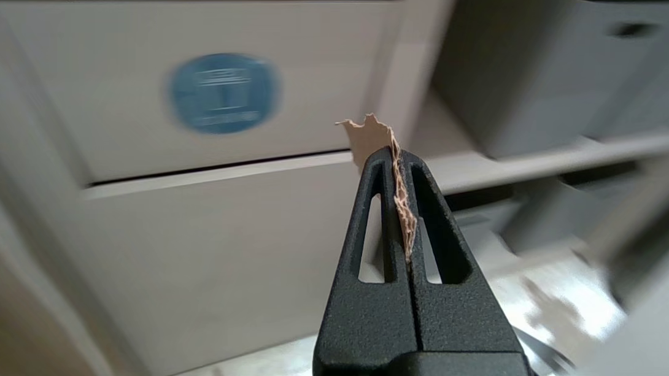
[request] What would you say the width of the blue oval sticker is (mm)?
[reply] 96 mm
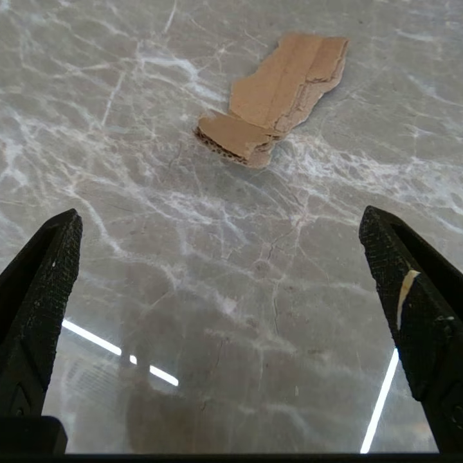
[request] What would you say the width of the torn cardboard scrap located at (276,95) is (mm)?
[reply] 33 mm
